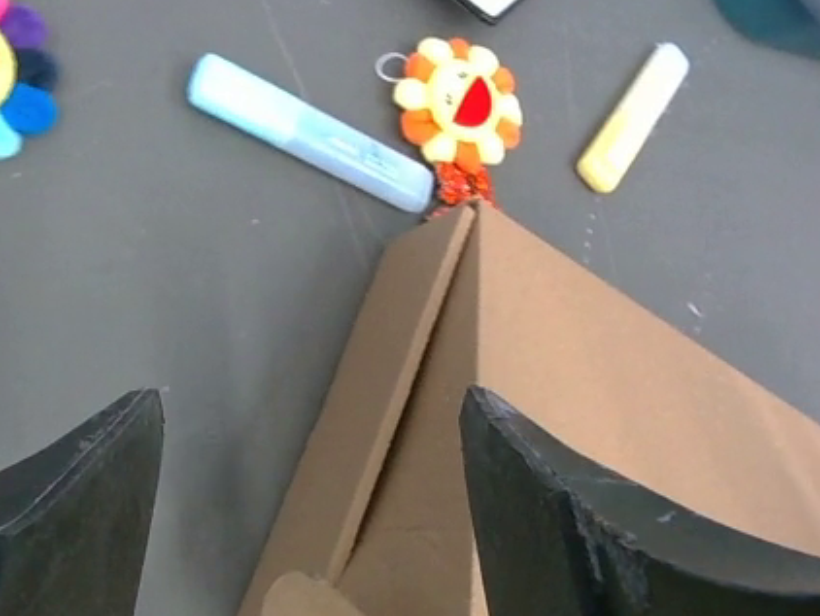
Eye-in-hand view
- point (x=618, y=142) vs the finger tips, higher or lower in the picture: higher
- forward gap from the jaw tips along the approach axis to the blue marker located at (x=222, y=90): 18.5 cm
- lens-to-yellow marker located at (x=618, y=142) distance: 40.6 cm
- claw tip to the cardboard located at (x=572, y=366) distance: 15.6 cm
